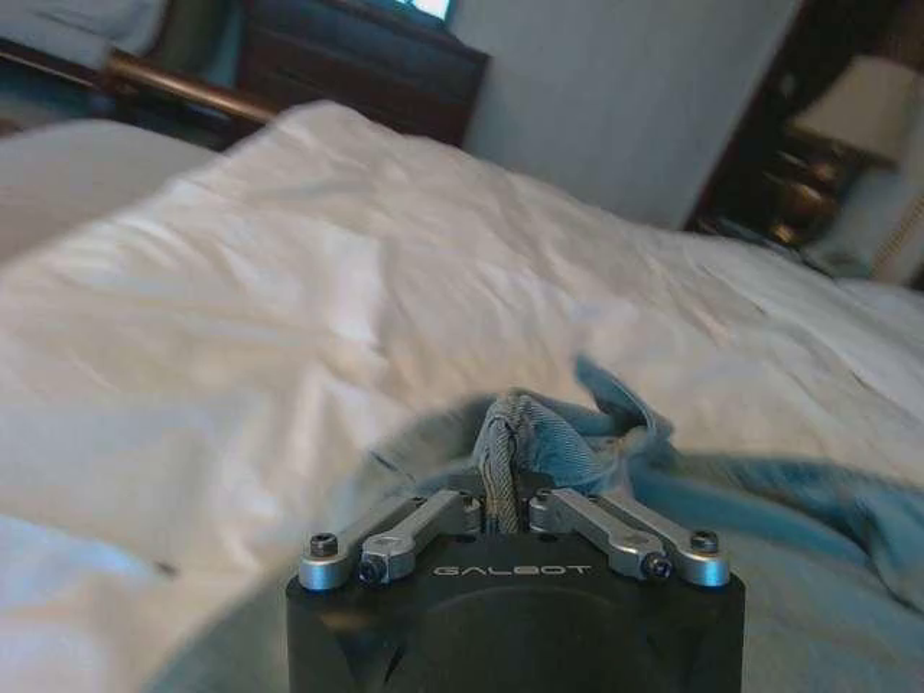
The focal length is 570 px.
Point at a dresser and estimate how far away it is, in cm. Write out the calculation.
Pixel: (357, 54)
Edges: (244, 34), (478, 88)
Size in pixels = sqrt((478 - 244)^2 + (88 - 34)^2) = 240 px
Actual size ≈ 109.8 cm
Depth = focal length * actual size / size in pixels = 570 * 109.8 / 240 = 260.8 cm
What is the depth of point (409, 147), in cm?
130.1
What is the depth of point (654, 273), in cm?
113.9
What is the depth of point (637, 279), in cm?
103.8
